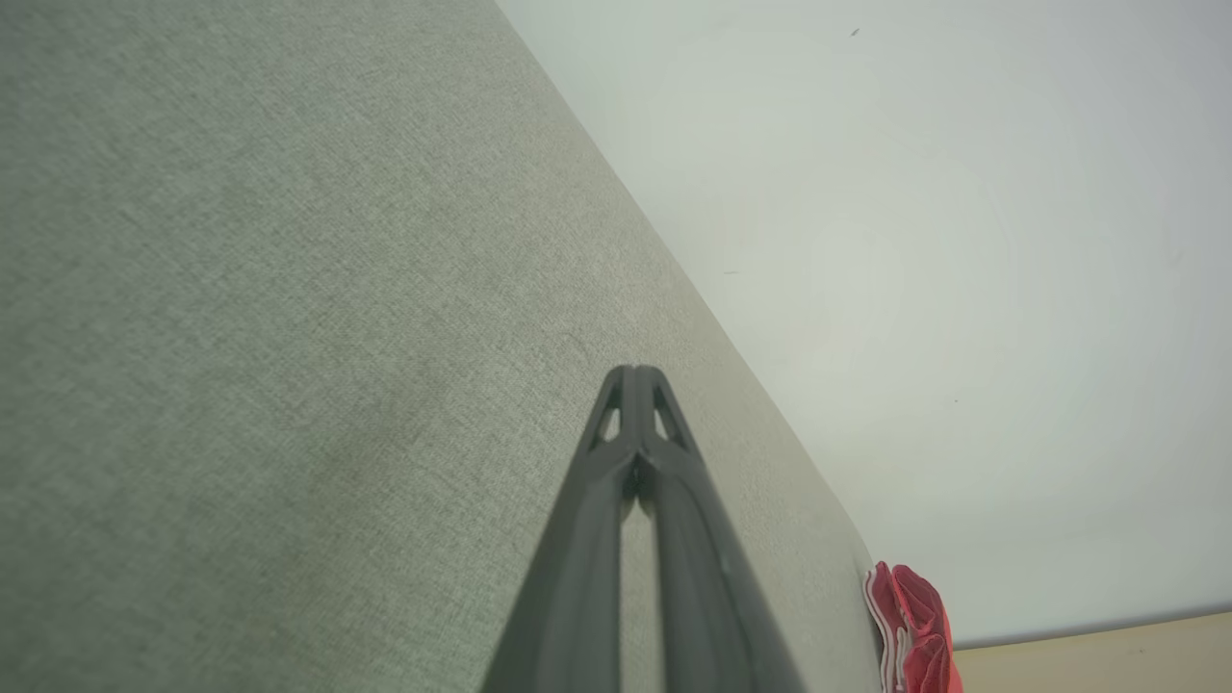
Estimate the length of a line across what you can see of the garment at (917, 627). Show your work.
Real size ≈ 6.8 cm
Endpoints: (881, 634), (948, 622)
Size in pixels = √((948 - 881)² + (634 - 622)²) = 68 px
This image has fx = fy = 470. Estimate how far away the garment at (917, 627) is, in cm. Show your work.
Distance from the camera = focal length · real size / size in pixels = 470 · 6.8 / 68 = 47.0 cm
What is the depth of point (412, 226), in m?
0.18
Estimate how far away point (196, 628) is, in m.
0.10
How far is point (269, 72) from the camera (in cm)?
15.8
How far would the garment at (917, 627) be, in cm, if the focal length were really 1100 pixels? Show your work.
Distance from the camera = focal length · real size / size in pixels = 1100 · 6.8 / 68 = 110.0 cm
